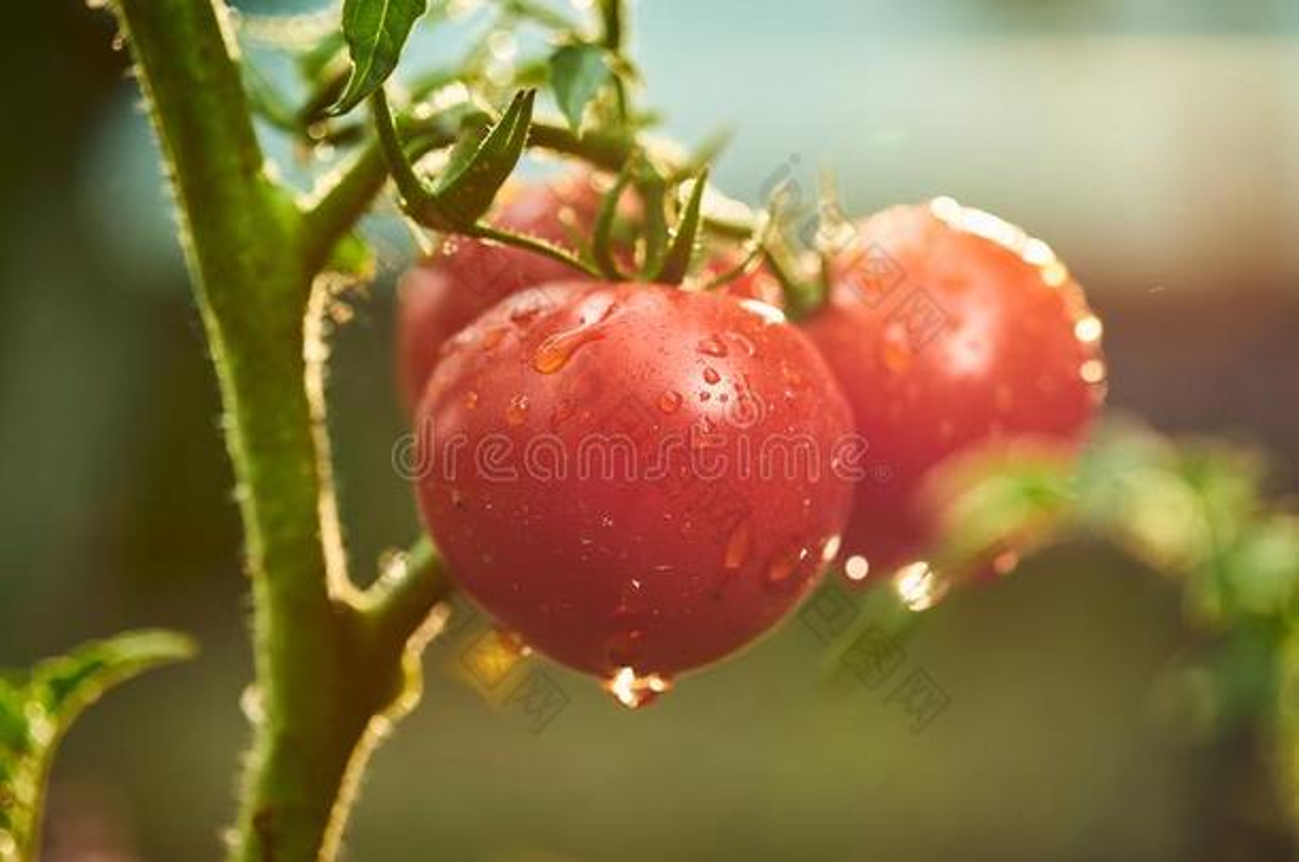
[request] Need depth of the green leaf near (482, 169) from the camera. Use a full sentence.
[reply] In this image, the depth of the green leaf near (482, 169) is roughly 34.8 centimeters.
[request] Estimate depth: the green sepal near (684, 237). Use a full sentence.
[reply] By my estimate, the green sepal near (684, 237) is 39.2 centimeters from the camera.
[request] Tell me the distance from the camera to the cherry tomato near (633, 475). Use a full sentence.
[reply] The scene depth at the cherry tomato near (633, 475) is 38.0 centimeters.
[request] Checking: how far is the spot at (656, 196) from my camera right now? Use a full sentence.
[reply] Along the camera's viewing axis, the spot at (656, 196) is 40.2 centimeters out.
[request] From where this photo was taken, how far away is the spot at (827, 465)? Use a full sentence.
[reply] Measured from the camera, the spot at (827, 465) is 39.1 centimeters away.
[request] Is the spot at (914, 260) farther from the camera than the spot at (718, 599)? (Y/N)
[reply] Y.
